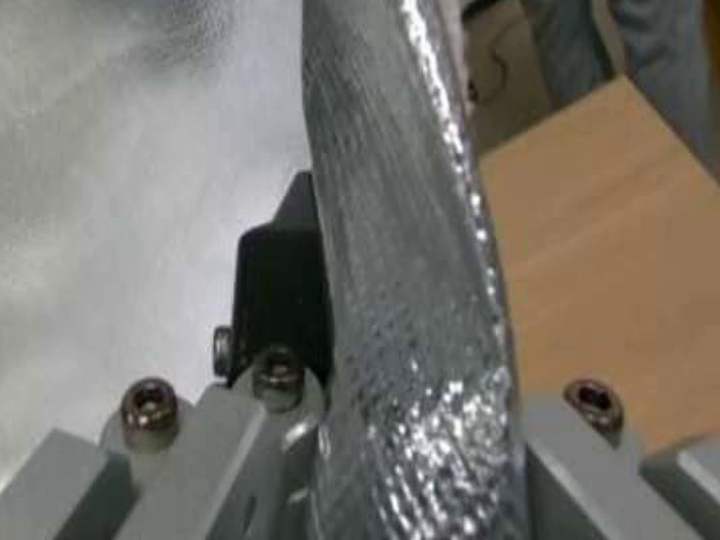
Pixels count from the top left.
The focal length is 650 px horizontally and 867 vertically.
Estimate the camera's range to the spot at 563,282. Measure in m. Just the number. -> 0.582
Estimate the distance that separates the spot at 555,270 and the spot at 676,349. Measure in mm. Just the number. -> 122
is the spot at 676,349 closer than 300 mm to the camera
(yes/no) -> No
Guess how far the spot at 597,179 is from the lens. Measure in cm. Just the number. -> 64.2
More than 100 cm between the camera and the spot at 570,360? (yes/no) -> No
